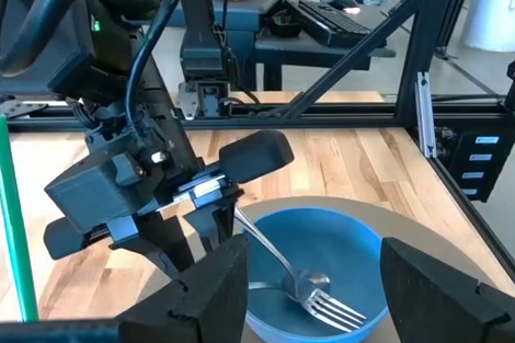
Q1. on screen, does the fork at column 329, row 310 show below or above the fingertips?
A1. below

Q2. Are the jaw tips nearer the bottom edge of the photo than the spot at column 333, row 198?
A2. yes

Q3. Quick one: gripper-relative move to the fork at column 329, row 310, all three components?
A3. 1.2 inches right / 6.6 inches down / 7.1 inches forward

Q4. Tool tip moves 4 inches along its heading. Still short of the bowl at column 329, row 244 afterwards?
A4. yes

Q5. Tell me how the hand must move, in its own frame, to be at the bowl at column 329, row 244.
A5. 1.3 inches right / 5.1 inches down / 9.4 inches forward

